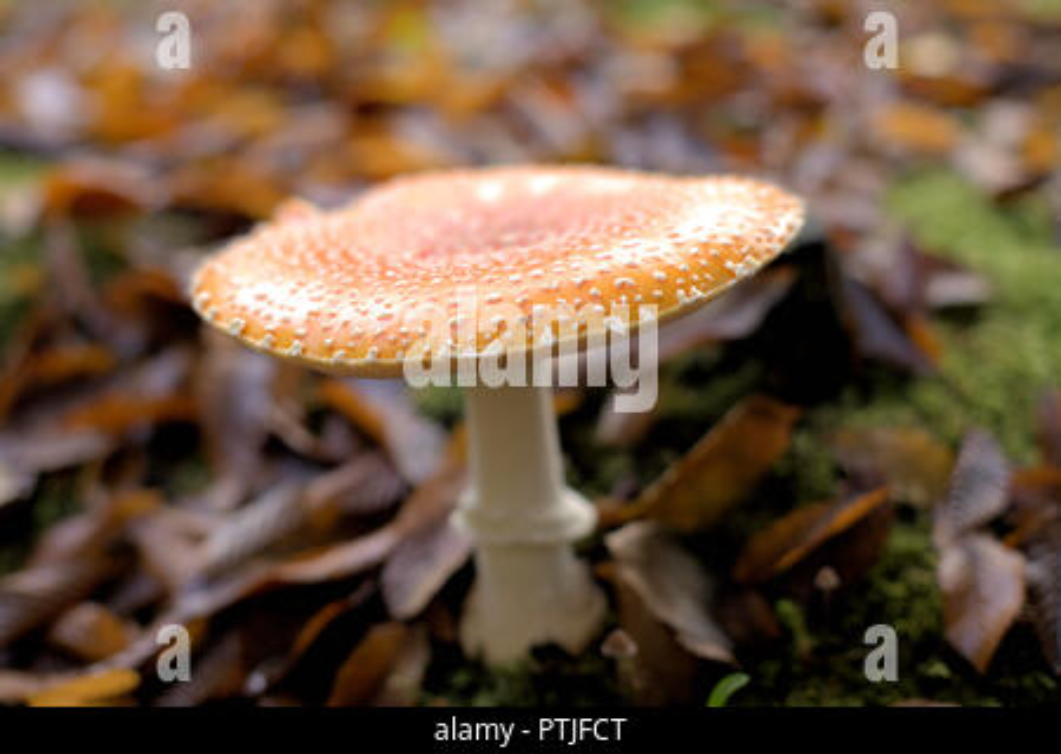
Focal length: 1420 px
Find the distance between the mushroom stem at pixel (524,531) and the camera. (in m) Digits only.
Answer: 0.34
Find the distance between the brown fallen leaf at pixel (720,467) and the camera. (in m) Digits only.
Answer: 0.35
